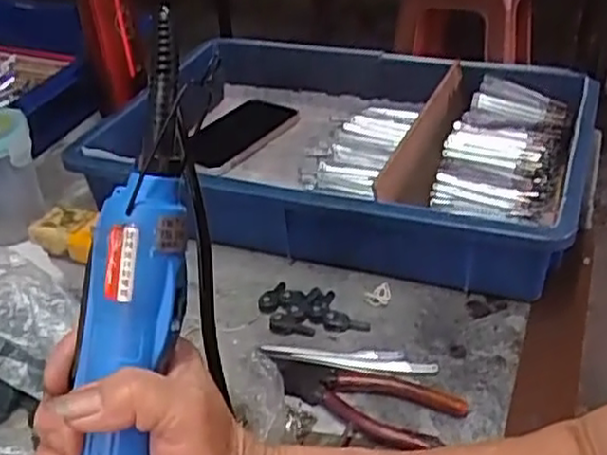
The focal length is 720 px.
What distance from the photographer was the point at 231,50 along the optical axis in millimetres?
740

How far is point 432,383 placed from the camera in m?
0.48

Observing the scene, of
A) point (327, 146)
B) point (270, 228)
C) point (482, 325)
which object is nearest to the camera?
point (482, 325)

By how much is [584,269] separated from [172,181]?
37.9 centimetres

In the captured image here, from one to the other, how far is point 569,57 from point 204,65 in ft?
3.73

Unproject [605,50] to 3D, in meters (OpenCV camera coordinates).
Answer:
(0.687, -0.403, 1.628)

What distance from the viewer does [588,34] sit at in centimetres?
159.1

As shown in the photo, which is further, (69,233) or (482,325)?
(69,233)

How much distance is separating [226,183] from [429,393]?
221mm

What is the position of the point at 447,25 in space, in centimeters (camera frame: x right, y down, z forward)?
(28.1, -39.6, 140.5)

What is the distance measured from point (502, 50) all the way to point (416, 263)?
107.5 cm

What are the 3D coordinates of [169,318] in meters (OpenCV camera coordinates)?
(-0.055, 0.038, 0.299)

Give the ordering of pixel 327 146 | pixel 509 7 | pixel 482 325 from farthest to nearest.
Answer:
1. pixel 509 7
2. pixel 327 146
3. pixel 482 325

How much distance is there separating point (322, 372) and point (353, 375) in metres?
0.02

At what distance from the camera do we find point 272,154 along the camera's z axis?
71.3 cm

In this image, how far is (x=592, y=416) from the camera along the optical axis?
1.163 feet

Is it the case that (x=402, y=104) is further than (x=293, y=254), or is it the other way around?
(x=402, y=104)

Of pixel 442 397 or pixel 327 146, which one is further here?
pixel 327 146

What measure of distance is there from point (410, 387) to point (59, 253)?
32.5cm

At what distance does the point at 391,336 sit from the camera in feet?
1.70

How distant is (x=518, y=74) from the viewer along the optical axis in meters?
0.67

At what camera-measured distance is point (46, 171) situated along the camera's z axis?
0.68 m

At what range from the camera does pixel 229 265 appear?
597 millimetres
